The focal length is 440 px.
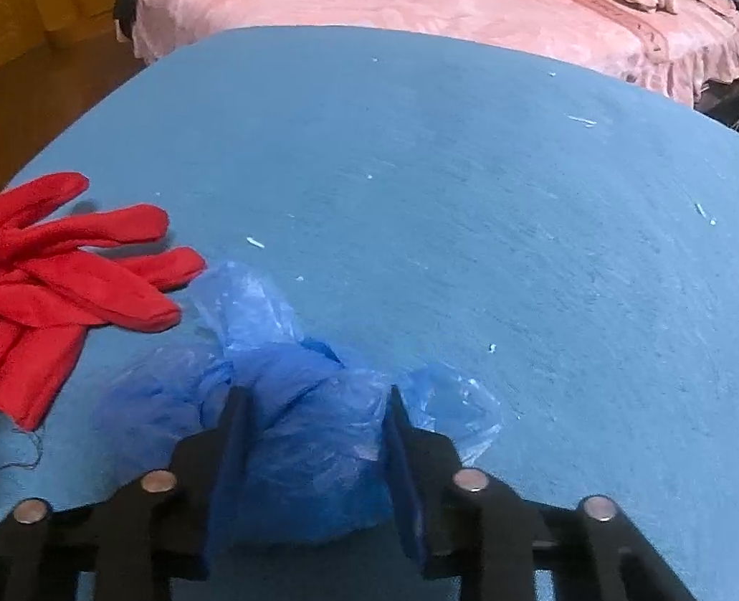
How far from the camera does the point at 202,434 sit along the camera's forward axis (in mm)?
89

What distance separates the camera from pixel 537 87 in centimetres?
27.4

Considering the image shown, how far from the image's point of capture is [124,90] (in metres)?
0.302

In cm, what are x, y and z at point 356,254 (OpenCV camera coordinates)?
(-0.5, -1.9, 18.2)

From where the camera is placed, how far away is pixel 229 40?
0.351m

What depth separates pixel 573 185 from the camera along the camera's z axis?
0.210 meters

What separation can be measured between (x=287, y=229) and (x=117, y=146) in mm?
156

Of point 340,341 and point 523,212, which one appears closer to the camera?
point 340,341

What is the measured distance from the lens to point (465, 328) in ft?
0.528

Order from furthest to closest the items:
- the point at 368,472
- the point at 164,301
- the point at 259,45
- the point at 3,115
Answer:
the point at 3,115 > the point at 259,45 > the point at 164,301 > the point at 368,472

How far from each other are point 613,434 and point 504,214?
0.109m

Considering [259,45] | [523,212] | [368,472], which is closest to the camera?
[368,472]

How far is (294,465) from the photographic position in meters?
0.102

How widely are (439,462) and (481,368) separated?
2.78 inches

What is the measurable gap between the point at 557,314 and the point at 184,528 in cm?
14.9

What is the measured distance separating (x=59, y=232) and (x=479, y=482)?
17.2 cm

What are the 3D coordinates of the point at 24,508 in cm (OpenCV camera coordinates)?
(-6.0, 3.9, 5.4)

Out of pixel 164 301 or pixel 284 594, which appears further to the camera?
pixel 164 301

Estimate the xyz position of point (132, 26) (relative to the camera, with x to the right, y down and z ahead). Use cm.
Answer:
(-86.0, -103.5, 124.1)

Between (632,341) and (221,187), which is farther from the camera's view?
(221,187)

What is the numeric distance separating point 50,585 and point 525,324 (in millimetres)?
164

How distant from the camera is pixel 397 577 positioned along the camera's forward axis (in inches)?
4.35

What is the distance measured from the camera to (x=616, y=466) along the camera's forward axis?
12.7 centimetres
